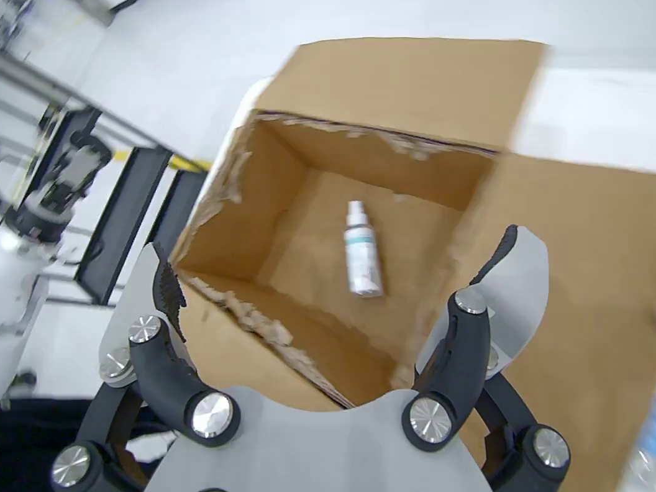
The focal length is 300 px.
Do you know how wide the small white spray bottle is?
4.1 cm

Before I go further, how long is the small white spray bottle?
12.8 cm

